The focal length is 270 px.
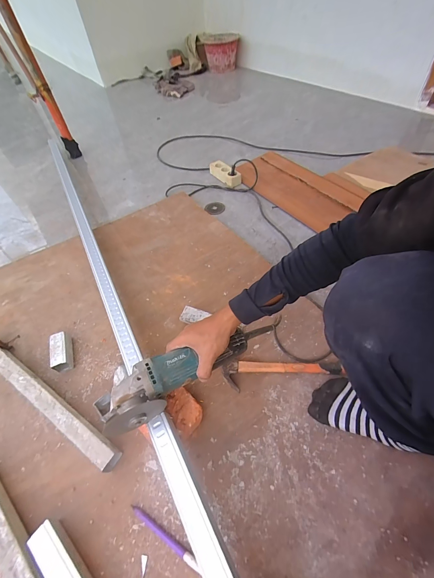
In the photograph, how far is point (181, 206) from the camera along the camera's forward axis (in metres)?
0.997

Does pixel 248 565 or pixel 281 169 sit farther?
pixel 281 169

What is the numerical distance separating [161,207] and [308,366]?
757 millimetres

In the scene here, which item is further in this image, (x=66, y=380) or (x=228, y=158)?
(x=228, y=158)

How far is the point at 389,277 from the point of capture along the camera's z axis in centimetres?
21.1

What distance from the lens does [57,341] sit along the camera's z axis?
0.637m

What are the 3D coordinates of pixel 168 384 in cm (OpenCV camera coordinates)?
(-7.8, 15.5, 43.8)

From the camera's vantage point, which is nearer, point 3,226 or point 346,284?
point 346,284

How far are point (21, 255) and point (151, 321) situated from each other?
59.1 centimetres

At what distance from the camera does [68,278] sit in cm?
80.2

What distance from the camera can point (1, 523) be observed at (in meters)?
0.434

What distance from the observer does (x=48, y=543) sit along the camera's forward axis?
1.368ft

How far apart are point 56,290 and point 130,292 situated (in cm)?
22.3

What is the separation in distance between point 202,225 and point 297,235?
1.042 feet

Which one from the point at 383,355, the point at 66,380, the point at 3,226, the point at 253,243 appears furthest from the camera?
the point at 3,226

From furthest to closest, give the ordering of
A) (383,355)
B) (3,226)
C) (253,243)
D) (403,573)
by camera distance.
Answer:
(3,226) > (253,243) > (403,573) > (383,355)

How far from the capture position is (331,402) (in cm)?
52.3

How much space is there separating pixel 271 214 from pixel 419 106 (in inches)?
43.57

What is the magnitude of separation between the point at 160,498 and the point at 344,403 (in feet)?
1.224

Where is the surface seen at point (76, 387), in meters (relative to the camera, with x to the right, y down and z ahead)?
(-0.316, 0.220, 0.607)

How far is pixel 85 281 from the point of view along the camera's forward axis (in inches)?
31.42

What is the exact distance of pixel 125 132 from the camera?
159.8 centimetres

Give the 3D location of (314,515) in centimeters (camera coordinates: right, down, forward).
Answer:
(15.7, 36.7, 43.6)
